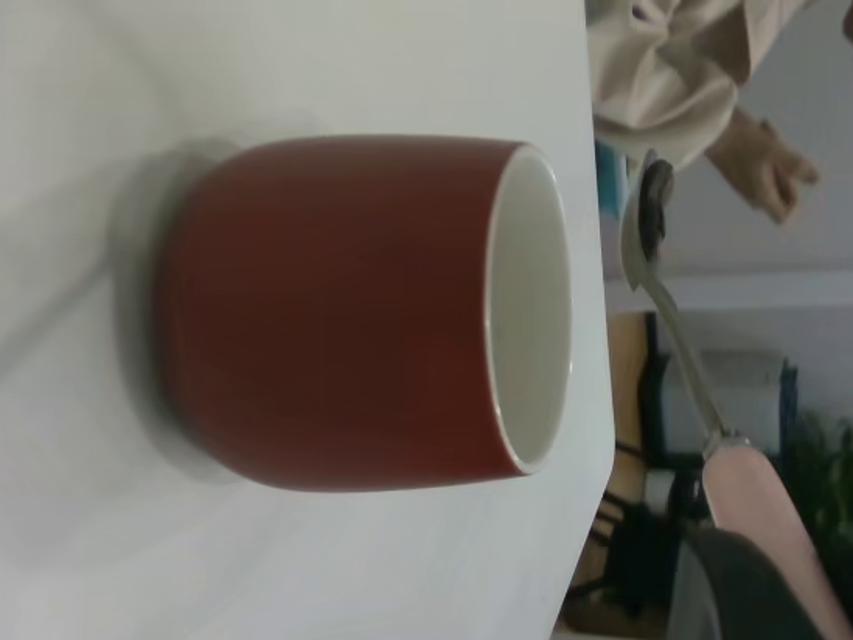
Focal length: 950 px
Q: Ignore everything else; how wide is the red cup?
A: 4.4 in.
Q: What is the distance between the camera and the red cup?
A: 8.2 in.
